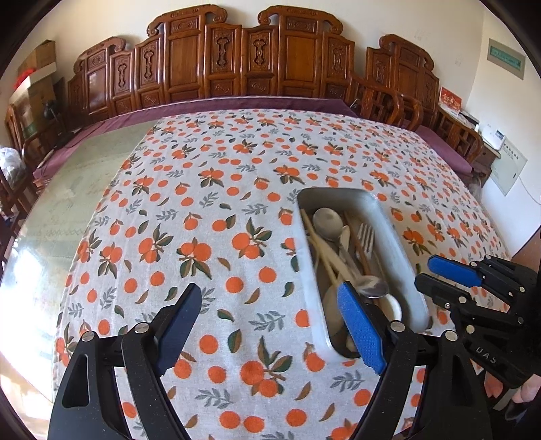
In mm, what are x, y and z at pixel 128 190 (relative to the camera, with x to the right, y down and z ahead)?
(-275, -77, 330)

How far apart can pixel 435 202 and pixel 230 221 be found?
1.455 ft

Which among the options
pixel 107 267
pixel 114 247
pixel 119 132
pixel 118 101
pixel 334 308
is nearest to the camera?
pixel 334 308

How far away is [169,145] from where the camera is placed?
43.1 cm

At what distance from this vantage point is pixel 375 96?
0.790 m

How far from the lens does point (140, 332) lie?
66 millimetres

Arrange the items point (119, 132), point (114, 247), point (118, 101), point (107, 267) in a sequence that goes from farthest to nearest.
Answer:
point (118, 101), point (119, 132), point (114, 247), point (107, 267)

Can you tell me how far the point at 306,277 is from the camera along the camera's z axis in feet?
0.701

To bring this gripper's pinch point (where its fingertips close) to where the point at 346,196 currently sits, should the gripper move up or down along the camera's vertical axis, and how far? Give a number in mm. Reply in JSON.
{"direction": "up", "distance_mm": 83}

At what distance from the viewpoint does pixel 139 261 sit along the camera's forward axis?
0.241 m

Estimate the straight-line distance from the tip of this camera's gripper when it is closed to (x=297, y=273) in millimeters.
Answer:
123

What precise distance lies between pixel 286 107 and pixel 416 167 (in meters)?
0.716

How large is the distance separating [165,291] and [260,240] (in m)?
0.140

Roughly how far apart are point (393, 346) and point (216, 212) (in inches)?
11.08

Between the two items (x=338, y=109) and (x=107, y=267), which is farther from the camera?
(x=338, y=109)

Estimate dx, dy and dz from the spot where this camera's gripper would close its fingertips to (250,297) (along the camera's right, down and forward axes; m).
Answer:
(-0.022, 0.041, 0.096)

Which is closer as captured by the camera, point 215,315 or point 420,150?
point 215,315

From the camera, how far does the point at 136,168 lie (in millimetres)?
374

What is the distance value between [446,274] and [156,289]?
31.6 centimetres

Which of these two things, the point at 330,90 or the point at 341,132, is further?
the point at 330,90

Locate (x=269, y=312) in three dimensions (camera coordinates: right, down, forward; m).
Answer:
(0.000, 0.090, 0.216)

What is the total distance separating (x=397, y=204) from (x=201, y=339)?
0.386 m

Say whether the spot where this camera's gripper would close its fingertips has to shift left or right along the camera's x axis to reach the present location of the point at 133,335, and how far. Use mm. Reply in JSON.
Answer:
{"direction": "left", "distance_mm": 56}

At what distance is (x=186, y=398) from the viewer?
0.480 ft

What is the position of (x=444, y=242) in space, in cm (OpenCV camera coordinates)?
(32.8, 2.4, 29.0)

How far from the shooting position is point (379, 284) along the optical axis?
0.646 feet

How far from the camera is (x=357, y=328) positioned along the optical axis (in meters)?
0.086
